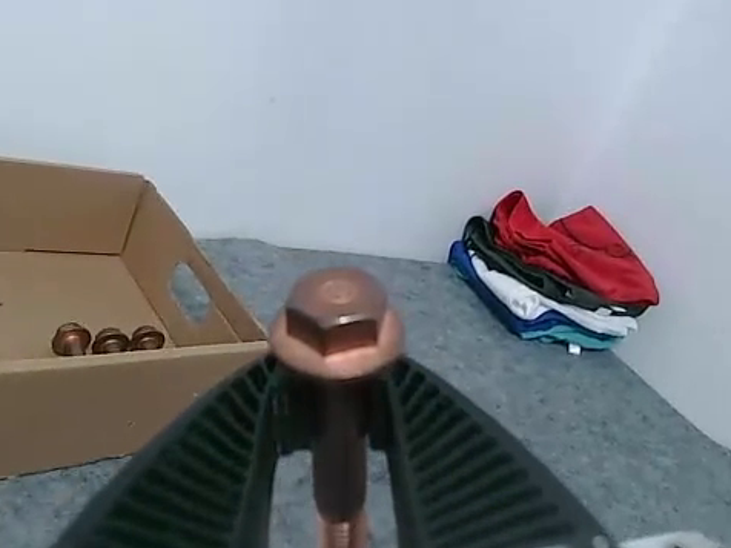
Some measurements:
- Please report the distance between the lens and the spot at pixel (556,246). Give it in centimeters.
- From where the picture was taken, the spot at pixel (556,246) is about 74 cm away.
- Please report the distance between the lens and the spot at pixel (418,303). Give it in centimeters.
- From where the picture was taken, the spot at pixel (418,303) is about 67 cm away.
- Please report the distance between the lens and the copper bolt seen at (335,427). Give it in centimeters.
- From where the picture was taken, the copper bolt seen at (335,427) is about 12 cm away.
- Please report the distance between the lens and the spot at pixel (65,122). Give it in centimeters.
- From where the picture was taken, the spot at pixel (65,122) is about 49 cm away.
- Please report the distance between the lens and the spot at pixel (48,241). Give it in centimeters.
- From where the picture was taken, the spot at pixel (48,241) is about 47 cm away.
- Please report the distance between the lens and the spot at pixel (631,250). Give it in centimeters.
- From where the picture was taken, the spot at pixel (631,250) is about 77 cm away.
